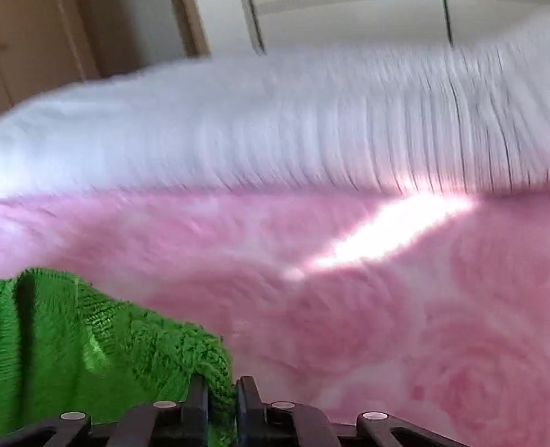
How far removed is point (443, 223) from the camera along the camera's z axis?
1.194 feet

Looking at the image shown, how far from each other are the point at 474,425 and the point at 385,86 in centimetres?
36.4

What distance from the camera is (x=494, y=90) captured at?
1.215 ft

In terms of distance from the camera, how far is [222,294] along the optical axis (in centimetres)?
33.8

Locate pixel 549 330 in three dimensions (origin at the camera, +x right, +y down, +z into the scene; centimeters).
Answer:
(19.0, 6.3, 23.4)

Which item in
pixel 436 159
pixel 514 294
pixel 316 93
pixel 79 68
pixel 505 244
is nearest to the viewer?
pixel 514 294

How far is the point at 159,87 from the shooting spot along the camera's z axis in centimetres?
70.0

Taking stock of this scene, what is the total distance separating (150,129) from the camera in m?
0.544

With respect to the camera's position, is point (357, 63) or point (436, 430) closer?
point (436, 430)

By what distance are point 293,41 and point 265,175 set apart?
1354 mm

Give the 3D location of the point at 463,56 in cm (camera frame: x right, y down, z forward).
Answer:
(27.5, -24.9, 53.3)

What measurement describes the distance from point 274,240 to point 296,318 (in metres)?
0.110

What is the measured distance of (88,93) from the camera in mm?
863

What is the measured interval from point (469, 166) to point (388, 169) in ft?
0.271

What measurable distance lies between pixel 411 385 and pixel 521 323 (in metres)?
0.096

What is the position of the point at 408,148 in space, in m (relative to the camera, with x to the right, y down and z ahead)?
(0.131, -0.076, 0.393)

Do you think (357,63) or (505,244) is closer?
(505,244)

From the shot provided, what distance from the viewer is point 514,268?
0.294 meters

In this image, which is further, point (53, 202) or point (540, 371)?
point (53, 202)

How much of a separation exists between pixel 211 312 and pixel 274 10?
156.6 centimetres

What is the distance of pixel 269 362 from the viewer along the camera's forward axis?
0.263 meters

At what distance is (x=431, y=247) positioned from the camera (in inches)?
13.30

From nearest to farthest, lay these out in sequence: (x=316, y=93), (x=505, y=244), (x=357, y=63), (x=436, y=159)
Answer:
(x=505, y=244) < (x=436, y=159) < (x=316, y=93) < (x=357, y=63)
